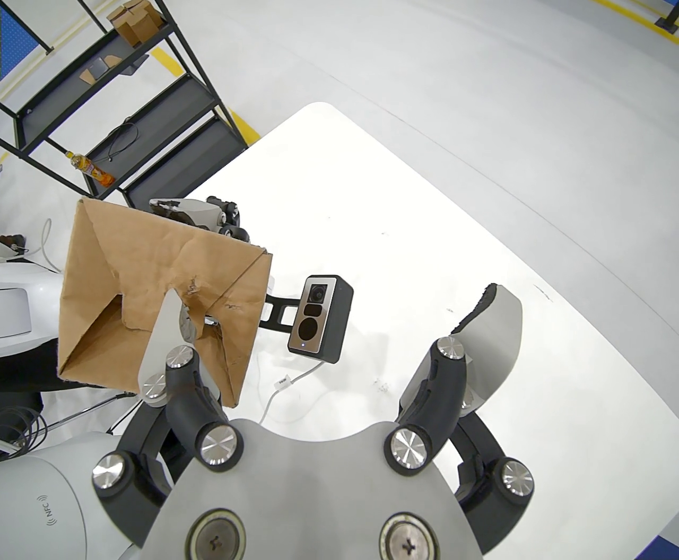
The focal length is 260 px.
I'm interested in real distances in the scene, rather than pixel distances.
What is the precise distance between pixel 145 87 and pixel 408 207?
2.625 m

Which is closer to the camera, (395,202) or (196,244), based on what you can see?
(196,244)

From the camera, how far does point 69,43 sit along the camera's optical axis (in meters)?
2.519

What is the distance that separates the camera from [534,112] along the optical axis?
121.5cm

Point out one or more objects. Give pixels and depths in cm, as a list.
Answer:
- black shelf rack (106, 106): 203.8 cm
- table (398, 211): 48.4 cm

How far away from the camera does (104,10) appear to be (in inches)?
99.05

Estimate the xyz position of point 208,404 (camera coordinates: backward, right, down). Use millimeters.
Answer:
(-70, -32, 37)

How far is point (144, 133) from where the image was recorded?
1.305 m

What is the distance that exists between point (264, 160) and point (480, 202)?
1037mm

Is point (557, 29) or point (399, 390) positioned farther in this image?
point (557, 29)

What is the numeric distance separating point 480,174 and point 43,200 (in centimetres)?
301.6

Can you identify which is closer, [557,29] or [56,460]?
[56,460]

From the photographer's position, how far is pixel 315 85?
5.178ft

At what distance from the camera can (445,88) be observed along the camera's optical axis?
4.499ft

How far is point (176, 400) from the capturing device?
0.225 ft

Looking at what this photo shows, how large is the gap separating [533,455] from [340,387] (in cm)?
29.6

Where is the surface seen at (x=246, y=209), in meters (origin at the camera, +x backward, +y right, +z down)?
(-0.565, -0.172, -0.138)

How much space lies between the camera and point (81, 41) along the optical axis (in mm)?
2449
